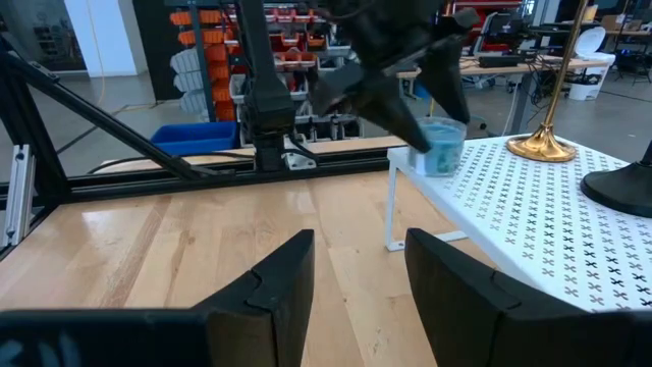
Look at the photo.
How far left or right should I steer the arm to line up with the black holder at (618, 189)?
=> The horizontal offset in the image from the tool tip to the black holder at (618, 189) is 8.7 inches right.
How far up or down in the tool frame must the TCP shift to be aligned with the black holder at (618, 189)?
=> In the gripper's own frame, the vertical correction needed to align with the black holder at (618, 189) is 1.5 inches down.
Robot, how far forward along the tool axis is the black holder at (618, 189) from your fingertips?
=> Along where the gripper points, the separation between its tips and the black holder at (618, 189) is 5.8 inches.
